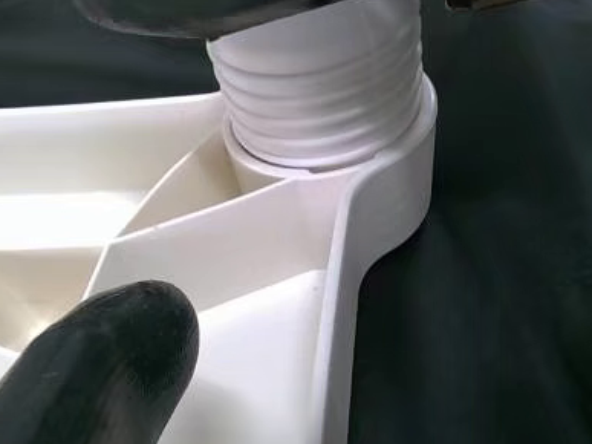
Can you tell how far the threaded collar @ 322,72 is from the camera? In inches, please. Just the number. 5.2
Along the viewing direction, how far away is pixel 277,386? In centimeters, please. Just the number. 13.5
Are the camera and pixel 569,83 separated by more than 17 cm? Yes
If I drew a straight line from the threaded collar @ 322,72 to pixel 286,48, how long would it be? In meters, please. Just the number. 0.010
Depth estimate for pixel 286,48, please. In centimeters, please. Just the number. 12.8
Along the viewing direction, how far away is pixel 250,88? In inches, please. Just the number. 5.5
